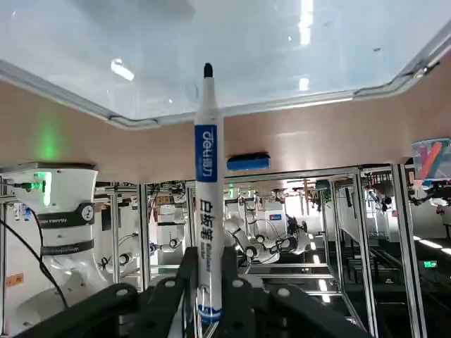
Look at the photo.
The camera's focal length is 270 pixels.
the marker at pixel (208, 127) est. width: 0.013 meters
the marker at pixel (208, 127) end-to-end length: 0.130 meters
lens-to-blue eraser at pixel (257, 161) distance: 0.662 meters
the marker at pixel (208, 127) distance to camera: 0.128 meters
